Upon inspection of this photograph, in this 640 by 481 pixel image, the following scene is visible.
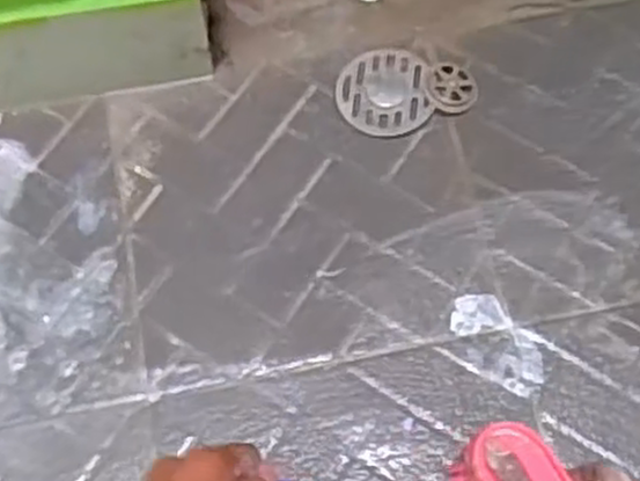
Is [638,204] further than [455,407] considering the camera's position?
Yes

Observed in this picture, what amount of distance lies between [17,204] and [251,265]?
0.572ft

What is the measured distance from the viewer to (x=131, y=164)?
648mm

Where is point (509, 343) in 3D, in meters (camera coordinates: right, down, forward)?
(0.128, 0.070, 0.592)

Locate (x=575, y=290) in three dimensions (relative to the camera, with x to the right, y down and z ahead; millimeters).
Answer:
(176, 34, 603)

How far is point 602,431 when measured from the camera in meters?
0.563

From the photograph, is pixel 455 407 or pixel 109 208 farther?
pixel 109 208

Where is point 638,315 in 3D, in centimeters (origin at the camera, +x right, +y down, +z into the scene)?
(21.7, 5.1, 59.6)

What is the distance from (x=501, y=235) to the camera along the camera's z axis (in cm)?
62.4

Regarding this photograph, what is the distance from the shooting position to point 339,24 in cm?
70.0

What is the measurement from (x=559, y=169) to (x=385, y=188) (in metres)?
0.130

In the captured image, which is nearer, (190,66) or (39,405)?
(39,405)

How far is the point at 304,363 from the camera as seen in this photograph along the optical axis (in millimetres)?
586

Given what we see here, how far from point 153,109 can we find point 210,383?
214 mm

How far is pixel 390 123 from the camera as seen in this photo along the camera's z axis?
65.8 cm

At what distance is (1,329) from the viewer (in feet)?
1.962

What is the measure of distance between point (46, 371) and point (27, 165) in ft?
0.518

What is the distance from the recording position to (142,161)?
0.648 m

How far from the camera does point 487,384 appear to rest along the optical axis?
0.581 metres

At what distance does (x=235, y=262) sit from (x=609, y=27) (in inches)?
13.75
